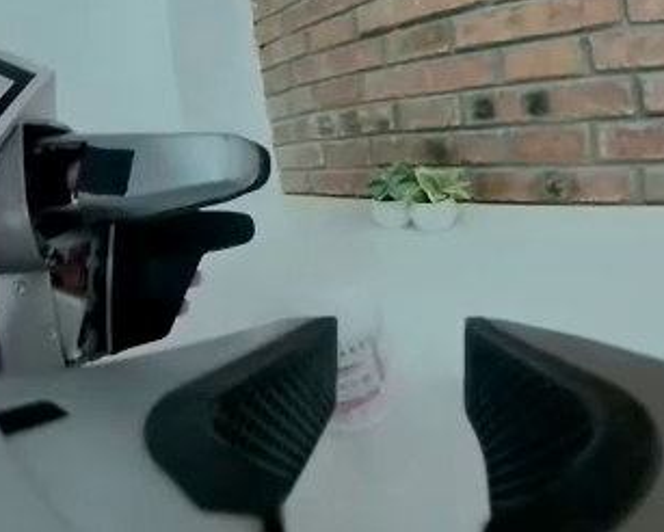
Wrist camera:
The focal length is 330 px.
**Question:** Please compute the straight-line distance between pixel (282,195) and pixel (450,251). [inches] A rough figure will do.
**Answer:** 20 in

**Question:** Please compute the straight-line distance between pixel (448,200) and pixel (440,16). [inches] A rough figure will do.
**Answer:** 11 in

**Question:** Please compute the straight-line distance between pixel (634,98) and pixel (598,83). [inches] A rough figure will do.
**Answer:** 2 in

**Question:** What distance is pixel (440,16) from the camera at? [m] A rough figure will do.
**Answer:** 0.36 m

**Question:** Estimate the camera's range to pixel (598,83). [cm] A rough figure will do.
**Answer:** 27 cm

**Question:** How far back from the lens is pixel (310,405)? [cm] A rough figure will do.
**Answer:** 11 cm

